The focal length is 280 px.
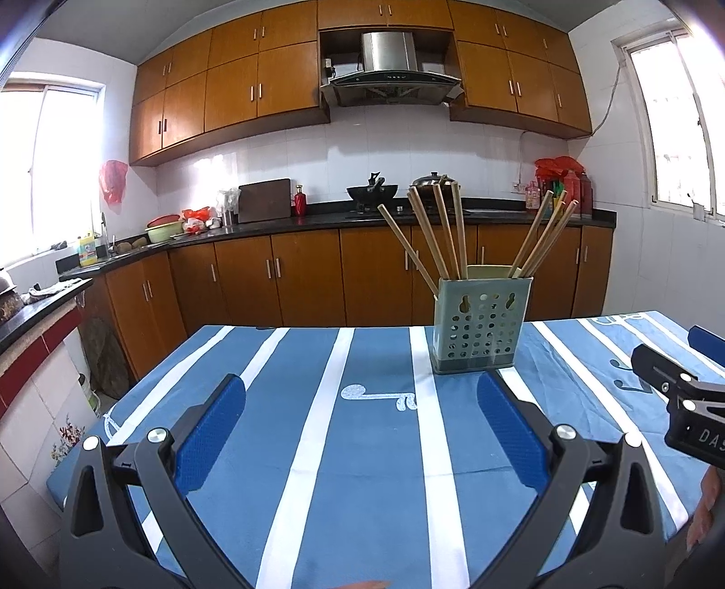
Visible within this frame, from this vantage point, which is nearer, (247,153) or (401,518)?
(401,518)

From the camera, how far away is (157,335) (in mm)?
1378

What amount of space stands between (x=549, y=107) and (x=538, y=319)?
1.534 m

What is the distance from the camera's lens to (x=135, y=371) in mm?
1145

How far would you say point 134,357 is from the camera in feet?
3.791

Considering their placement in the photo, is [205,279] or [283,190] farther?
[283,190]

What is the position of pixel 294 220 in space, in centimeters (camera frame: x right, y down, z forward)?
(-42.4, -46.0, 167.9)

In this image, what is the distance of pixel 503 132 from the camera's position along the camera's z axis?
1.724 meters

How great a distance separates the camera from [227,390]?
0.323 ft

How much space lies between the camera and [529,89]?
1276 millimetres

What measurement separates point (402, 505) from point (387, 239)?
4.480 ft

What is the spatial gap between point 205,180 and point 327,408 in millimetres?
2282

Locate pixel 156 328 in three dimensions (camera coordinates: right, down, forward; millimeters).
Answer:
(-1268, 210, 1373)

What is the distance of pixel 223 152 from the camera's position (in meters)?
1.834

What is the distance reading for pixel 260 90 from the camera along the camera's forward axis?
53.41 inches

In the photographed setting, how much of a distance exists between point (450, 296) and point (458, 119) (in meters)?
1.942

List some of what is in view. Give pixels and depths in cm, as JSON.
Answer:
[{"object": "pale green perforated utensil holder", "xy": [480, 324], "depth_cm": 35.7}]

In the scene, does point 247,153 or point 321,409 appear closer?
point 321,409
